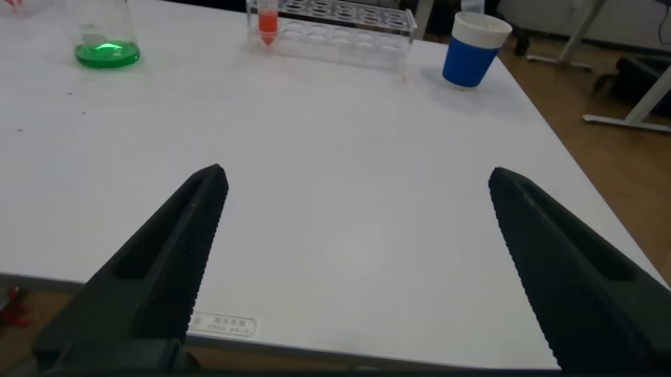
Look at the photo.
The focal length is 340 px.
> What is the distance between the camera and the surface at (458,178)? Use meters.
About 0.355 meters.
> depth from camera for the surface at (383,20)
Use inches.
About 19.6 inches.
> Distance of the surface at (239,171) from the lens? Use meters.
About 0.321 meters.
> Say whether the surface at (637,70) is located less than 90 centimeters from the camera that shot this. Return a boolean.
False
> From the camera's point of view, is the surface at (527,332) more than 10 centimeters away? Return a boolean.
True
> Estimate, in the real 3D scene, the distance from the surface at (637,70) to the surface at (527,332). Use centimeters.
About 281.4 centimeters.
